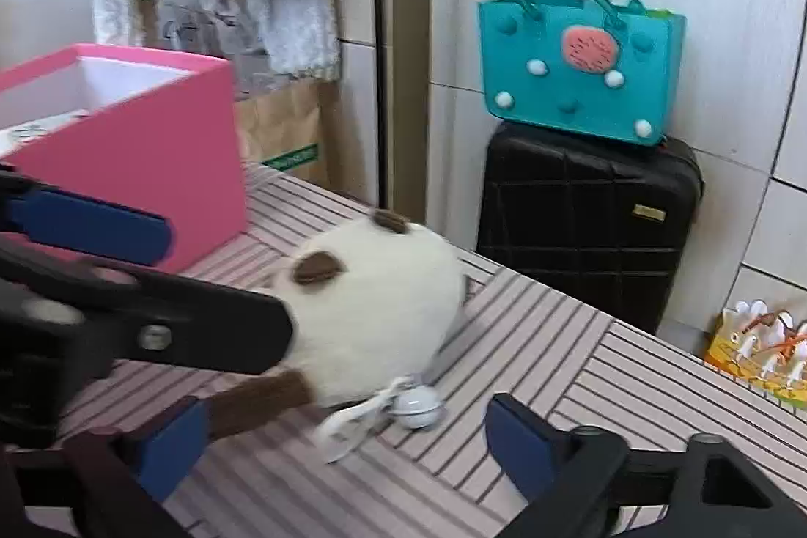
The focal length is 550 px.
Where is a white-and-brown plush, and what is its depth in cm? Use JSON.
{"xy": [374, 291], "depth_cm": 19.3}
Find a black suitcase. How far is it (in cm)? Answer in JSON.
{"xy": [594, 218], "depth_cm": 73.6}
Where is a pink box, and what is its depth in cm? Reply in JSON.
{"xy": [158, 138], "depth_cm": 25.3}
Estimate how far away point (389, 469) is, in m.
0.194
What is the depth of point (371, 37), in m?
1.152
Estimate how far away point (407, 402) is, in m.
0.202
